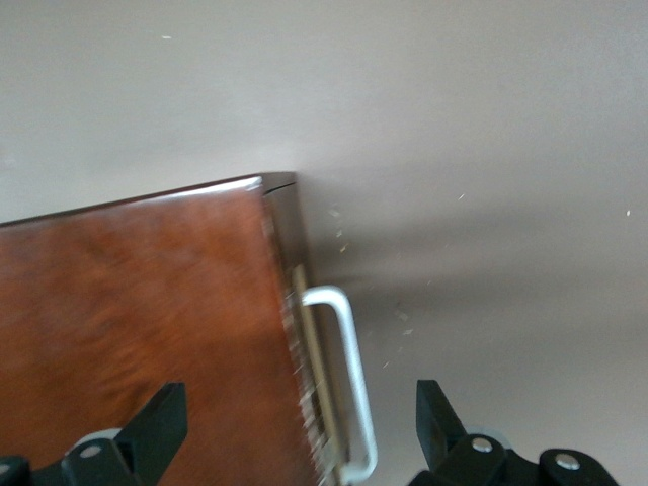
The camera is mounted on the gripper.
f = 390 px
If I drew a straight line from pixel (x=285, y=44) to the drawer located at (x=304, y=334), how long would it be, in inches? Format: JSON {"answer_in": 12}
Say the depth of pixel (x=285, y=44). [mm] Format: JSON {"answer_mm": 403}
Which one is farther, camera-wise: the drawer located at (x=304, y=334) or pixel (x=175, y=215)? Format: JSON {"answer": "drawer located at (x=304, y=334)"}
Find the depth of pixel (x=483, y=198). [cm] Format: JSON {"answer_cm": 43}
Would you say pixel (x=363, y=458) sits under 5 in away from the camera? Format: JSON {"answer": false}
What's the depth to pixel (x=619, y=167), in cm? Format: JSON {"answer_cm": 42}
